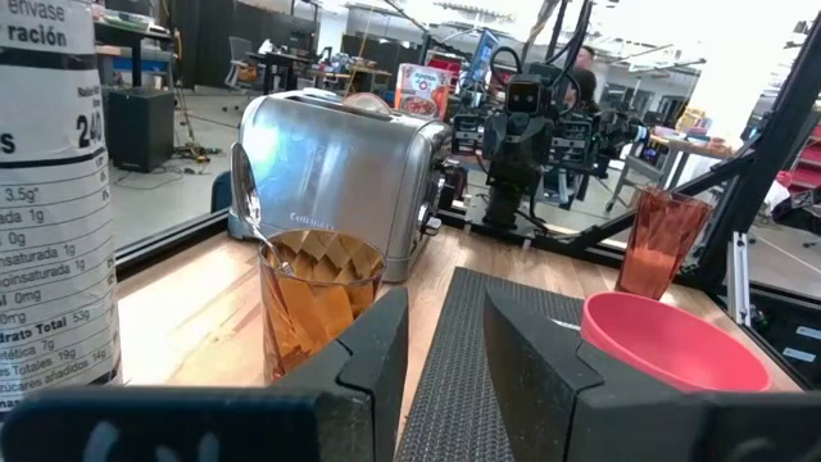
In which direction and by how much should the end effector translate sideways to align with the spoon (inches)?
8.3 in to the left.
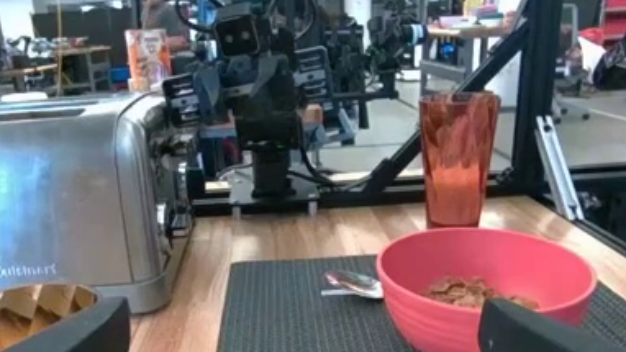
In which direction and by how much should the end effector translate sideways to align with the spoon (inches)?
3.0 in to the right.
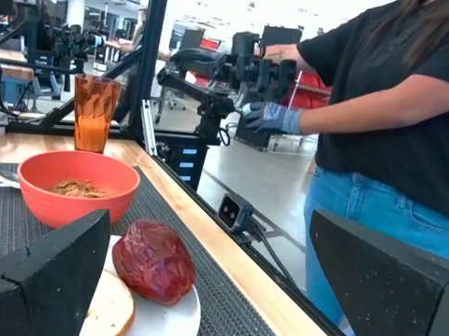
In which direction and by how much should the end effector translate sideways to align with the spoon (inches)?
11.0 in to the left.
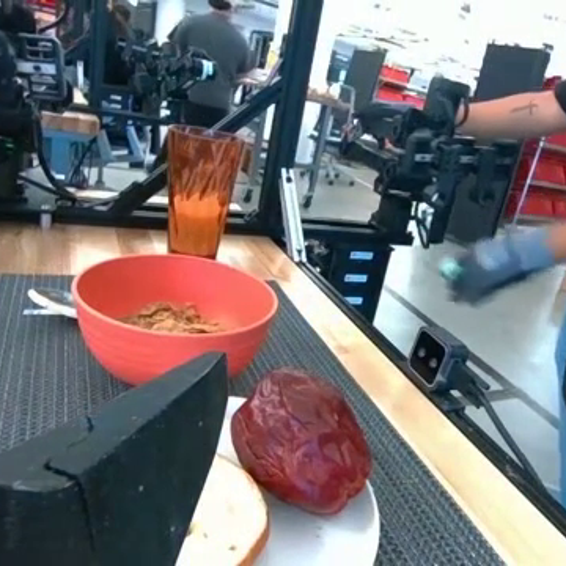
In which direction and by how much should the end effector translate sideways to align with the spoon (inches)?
11.0 in to the left.
